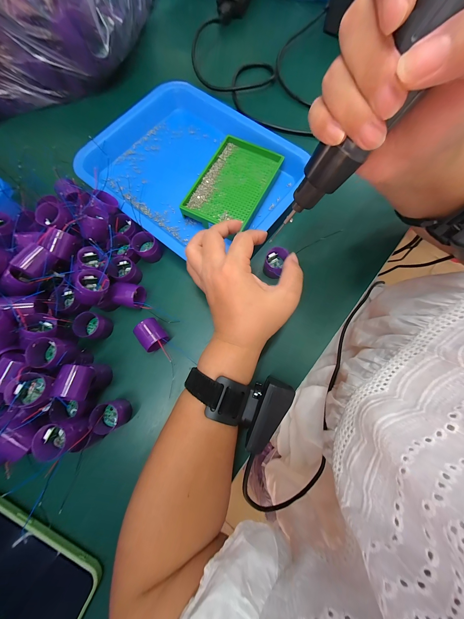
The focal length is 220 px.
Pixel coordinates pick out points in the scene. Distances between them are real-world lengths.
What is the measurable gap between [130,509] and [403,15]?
0.332m

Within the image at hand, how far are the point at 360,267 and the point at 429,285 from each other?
0.074 m

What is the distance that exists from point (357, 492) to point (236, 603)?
0.341 feet

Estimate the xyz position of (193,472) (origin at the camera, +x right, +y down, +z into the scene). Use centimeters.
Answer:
(-3.2, 13.3, 17.6)

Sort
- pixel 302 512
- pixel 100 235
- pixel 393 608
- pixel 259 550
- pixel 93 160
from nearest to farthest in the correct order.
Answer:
pixel 393 608 → pixel 259 550 → pixel 302 512 → pixel 100 235 → pixel 93 160

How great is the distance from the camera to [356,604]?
12.5 centimetres

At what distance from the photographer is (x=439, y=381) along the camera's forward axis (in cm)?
17.1

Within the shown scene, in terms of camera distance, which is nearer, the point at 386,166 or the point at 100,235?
the point at 386,166

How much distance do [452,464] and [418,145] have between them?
0.641 feet

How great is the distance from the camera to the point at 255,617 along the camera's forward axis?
4.70 inches

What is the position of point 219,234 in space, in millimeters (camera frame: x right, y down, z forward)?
(-12, -74, 213)

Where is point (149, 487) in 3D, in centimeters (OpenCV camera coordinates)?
(-6.6, 14.1, 17.1)

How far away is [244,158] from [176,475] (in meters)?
0.381

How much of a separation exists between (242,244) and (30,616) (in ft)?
1.382

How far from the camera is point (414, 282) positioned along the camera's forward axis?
0.887 ft

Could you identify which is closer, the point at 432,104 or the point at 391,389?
the point at 432,104

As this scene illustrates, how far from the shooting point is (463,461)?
12.9cm

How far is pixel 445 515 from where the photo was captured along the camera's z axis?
109mm

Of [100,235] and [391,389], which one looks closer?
[391,389]

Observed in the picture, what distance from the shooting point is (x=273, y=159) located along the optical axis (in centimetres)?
30.5

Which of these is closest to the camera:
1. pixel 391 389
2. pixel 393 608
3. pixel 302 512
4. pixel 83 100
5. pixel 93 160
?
pixel 393 608

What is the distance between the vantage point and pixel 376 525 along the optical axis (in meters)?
0.137

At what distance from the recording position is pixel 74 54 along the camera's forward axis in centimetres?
32.0
